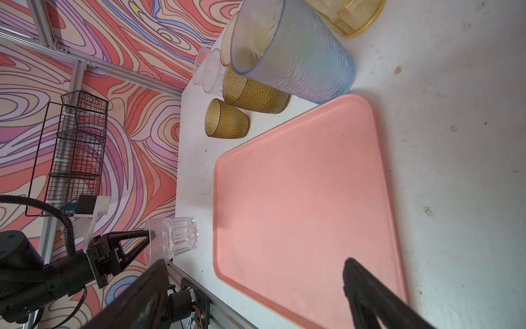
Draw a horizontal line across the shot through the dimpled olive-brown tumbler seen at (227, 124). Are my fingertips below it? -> yes
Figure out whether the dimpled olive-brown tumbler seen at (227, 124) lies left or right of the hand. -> left
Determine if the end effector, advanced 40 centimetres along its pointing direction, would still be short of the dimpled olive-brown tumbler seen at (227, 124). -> no
